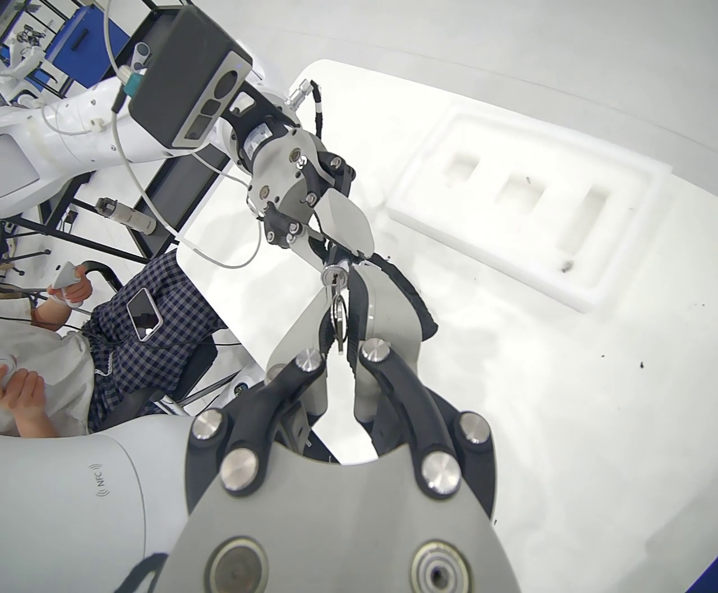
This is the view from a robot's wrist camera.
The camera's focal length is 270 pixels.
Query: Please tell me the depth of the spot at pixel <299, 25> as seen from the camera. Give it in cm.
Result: roughly 158.7 centimetres
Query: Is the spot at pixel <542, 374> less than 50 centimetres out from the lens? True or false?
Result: true
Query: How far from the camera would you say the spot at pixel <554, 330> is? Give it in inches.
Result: roughly 13.2 inches
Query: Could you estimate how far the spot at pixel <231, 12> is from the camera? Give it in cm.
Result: roughly 196.2 centimetres
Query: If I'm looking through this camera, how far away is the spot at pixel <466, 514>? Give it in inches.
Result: roughly 2.1 inches
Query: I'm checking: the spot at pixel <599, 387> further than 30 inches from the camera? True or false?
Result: false
